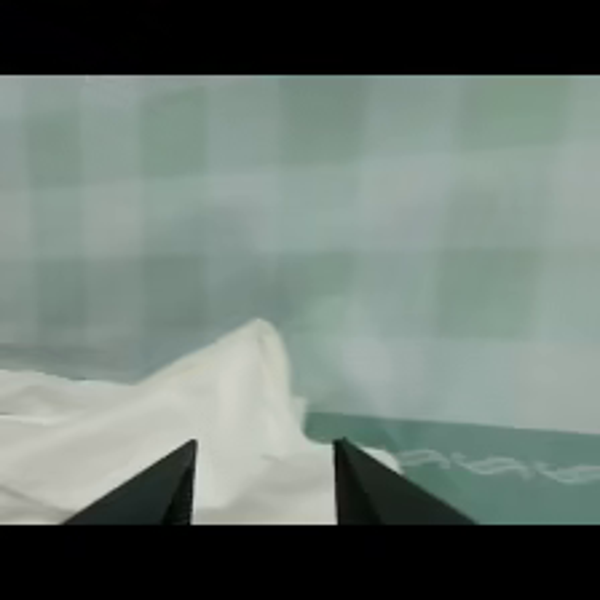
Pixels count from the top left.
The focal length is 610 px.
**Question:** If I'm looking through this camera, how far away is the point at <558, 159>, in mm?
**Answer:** About 241 mm from the camera.

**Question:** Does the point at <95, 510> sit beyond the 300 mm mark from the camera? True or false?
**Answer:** False.

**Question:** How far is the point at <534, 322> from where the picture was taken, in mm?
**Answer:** It's about 258 mm away.

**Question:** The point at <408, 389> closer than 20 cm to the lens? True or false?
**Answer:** False.

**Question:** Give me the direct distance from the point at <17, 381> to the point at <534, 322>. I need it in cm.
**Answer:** I get 29.1 cm.

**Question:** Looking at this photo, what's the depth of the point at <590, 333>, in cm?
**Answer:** The camera is 25.1 cm from the point at <590, 333>.

